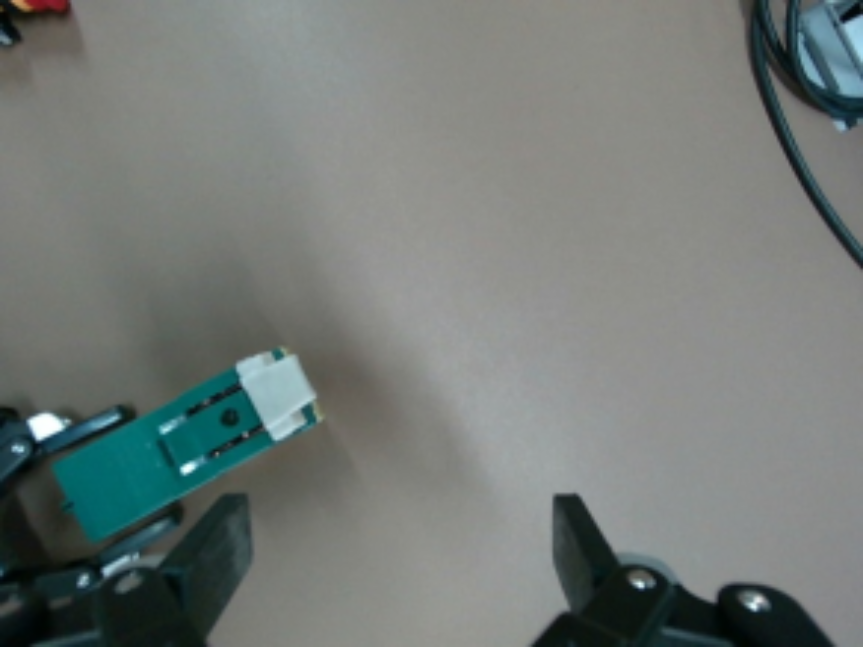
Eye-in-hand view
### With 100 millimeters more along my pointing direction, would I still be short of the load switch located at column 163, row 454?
no

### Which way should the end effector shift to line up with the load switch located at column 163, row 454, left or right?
left

